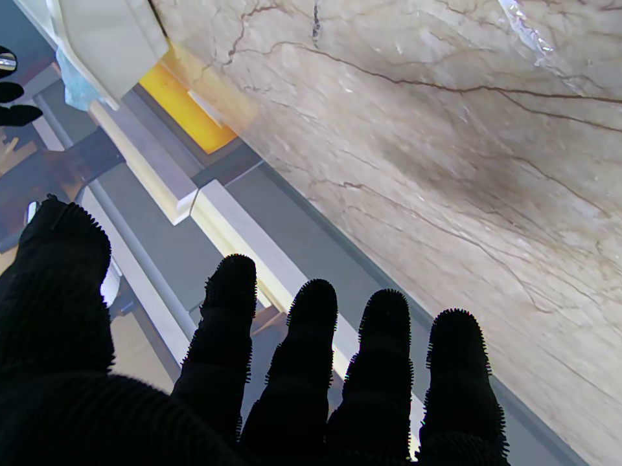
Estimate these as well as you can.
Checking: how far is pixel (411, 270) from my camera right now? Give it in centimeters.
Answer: 39.5 centimeters
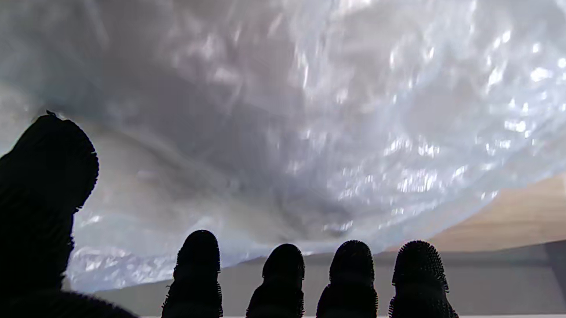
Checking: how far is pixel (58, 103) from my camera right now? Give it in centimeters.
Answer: 10.7 centimeters
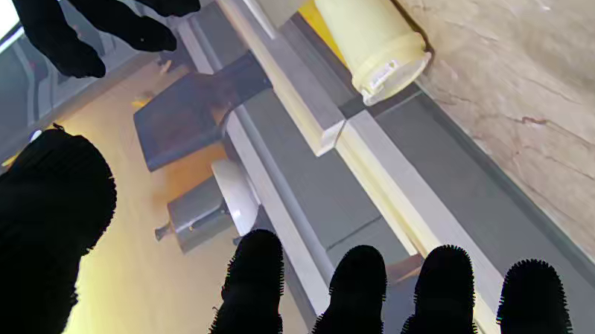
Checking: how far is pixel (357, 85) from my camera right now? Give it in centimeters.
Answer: 46.3 centimeters
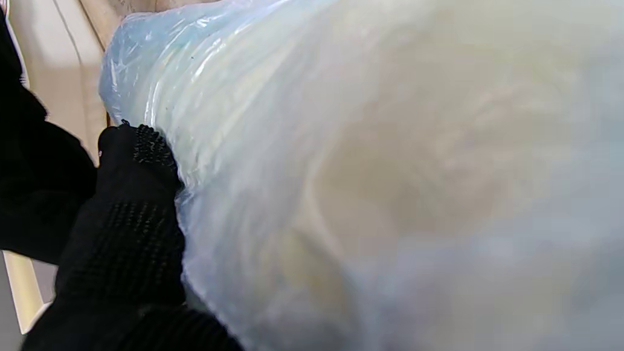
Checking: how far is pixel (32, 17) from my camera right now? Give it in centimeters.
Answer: 36.0 centimeters
